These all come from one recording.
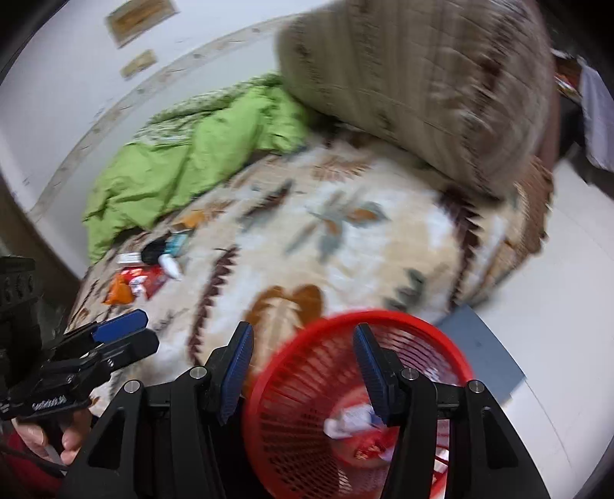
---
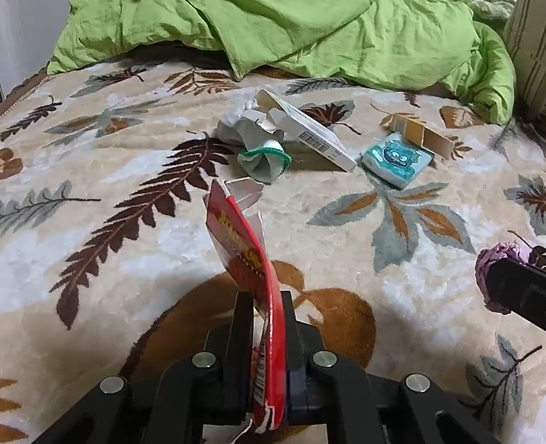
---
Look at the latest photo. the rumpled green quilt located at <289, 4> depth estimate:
42.5 centimeters
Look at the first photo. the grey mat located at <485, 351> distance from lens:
28.0 centimeters
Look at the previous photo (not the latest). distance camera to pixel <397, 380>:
7.9 centimeters
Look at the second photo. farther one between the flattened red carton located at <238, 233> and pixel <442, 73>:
Pixel <442, 73>
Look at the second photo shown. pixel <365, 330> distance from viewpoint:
16.8 centimeters
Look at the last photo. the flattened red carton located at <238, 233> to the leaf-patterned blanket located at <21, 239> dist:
21.0 centimeters
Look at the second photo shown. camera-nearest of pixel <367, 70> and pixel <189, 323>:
Pixel <189, 323>
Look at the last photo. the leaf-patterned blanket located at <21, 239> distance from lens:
18.2 centimeters
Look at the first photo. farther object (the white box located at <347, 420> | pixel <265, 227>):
Pixel <265, 227>
